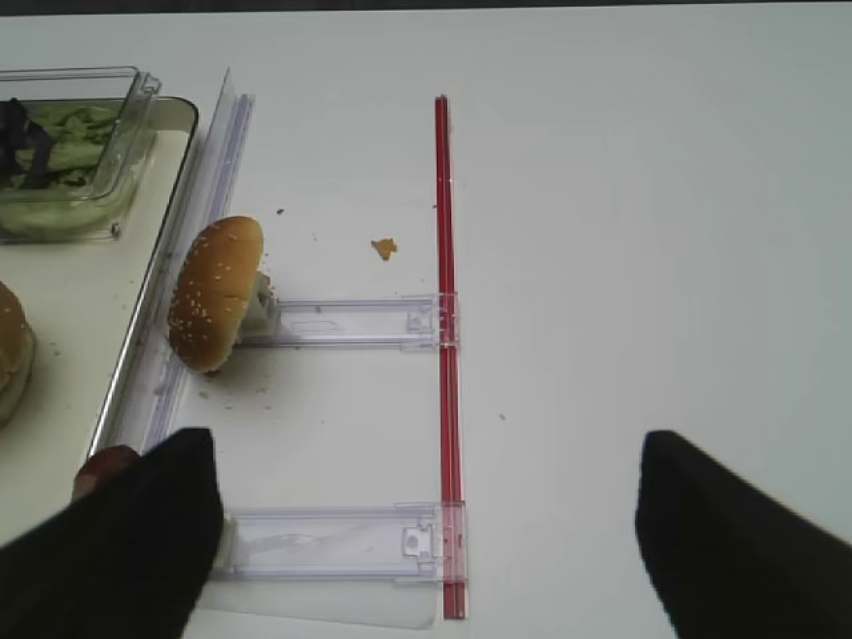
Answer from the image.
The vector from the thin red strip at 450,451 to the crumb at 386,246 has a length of sixteen centimetres.
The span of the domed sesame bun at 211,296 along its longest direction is eight centimetres.
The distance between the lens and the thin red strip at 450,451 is thirty-six centimetres.
